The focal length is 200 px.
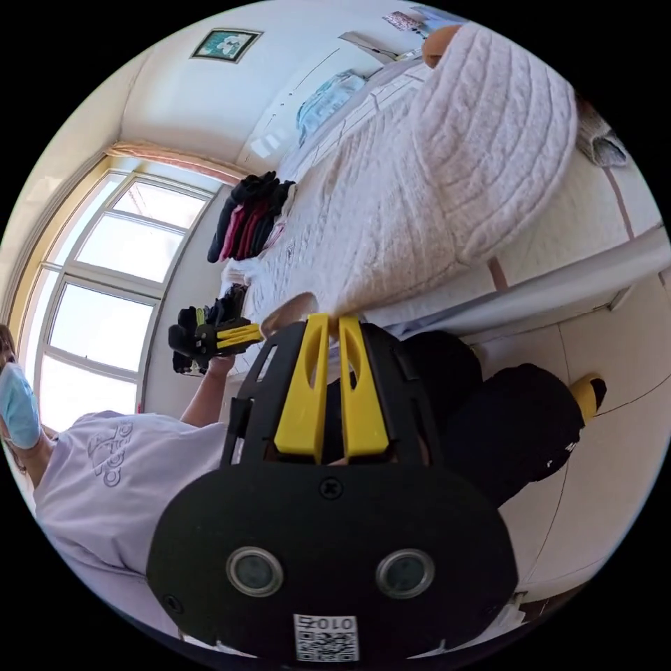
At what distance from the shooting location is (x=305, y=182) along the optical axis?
0.540m

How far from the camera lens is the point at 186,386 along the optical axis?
1.139 metres

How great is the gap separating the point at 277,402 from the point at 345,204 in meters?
0.325

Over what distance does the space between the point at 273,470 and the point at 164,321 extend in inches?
65.04

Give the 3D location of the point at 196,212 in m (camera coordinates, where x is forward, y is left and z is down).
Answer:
(1.553, 1.546, -1.438)

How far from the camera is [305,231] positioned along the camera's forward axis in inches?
14.60

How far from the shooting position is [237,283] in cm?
80.1

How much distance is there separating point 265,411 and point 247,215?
0.696 metres

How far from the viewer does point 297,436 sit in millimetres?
62

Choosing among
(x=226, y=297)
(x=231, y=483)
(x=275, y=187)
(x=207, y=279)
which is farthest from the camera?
(x=207, y=279)

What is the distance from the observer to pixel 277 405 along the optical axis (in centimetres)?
7.1

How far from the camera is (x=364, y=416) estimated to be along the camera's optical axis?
69mm

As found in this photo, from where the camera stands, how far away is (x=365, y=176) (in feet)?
0.816

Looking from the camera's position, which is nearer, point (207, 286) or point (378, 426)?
point (378, 426)

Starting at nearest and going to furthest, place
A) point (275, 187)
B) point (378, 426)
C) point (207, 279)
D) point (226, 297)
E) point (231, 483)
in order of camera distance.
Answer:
point (231, 483), point (378, 426), point (275, 187), point (226, 297), point (207, 279)

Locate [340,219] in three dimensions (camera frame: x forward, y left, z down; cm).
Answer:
(28.0, -0.6, -19.8)

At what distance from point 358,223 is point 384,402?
24.2 cm

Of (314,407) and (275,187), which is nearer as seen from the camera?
(314,407)

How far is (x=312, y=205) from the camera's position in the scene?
0.394m

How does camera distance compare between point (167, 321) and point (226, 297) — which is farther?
point (167, 321)

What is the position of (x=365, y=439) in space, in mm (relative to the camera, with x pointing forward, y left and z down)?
(62, -10, 33)

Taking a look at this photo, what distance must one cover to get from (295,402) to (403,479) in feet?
0.152

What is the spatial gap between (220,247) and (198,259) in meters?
1.053
